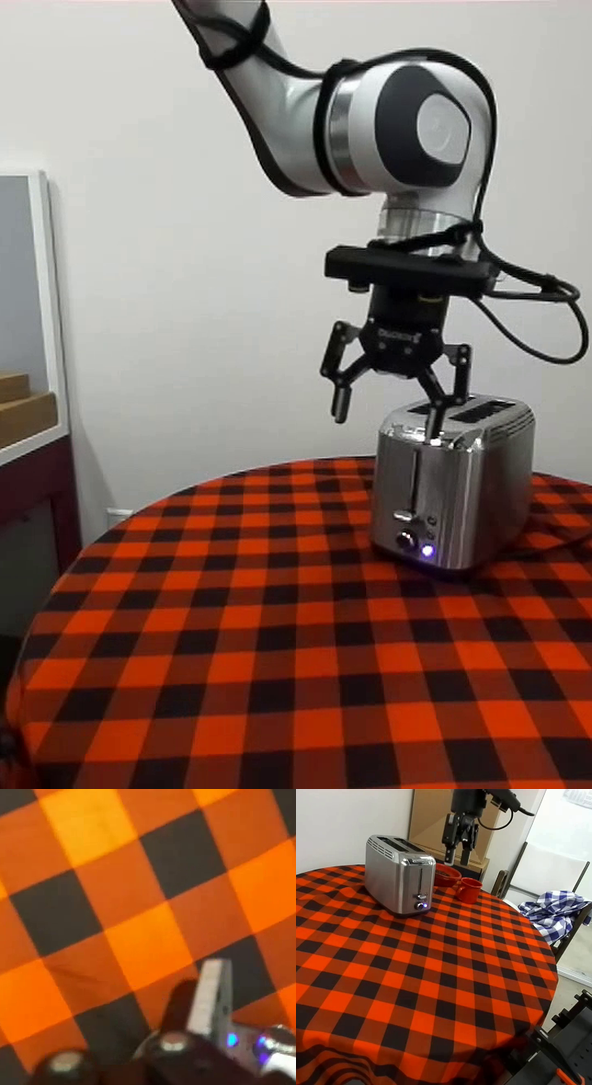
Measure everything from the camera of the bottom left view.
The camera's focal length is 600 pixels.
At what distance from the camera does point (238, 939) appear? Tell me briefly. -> The depth at point (238, 939) is 37.7 centimetres.
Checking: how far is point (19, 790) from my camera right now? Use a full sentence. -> The distance from the camera to point (19, 790) comes out to 36.8 centimetres.
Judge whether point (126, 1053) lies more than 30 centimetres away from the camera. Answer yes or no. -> yes
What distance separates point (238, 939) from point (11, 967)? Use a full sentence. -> Point (11, 967) lies at a distance from point (238, 939) of about 14.0 centimetres.
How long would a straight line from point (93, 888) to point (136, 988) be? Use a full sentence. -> Point (136, 988) lies at a distance from point (93, 888) of about 6.9 centimetres.
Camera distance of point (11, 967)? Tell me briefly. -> The camera is separated from point (11, 967) by 39.6 centimetres.
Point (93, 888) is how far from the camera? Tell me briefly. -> Point (93, 888) sits 37.8 centimetres from the camera.
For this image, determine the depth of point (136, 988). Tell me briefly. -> The depth at point (136, 988) is 39.2 centimetres.
